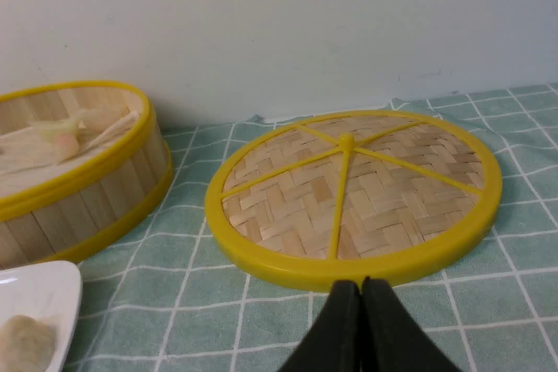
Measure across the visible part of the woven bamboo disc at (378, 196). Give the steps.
Physical size ≈ 24.1 cm
Opposite edges: (207, 214), (500, 184)
Size in the image = sqrt((500 - 207)^2 + (214 - 184)^2) = 295 px
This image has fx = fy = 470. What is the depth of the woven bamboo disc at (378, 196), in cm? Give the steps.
Distance = focal length * physical size / size in the image = 470 * 24.1 / 295 = 38.4 cm
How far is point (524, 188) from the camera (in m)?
0.401
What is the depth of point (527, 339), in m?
0.283
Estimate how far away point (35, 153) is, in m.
0.494
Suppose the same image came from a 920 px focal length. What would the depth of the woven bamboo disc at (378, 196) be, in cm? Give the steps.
Distance = focal length * physical size / size in the image = 920 * 24.1 / 295 = 75.2 cm
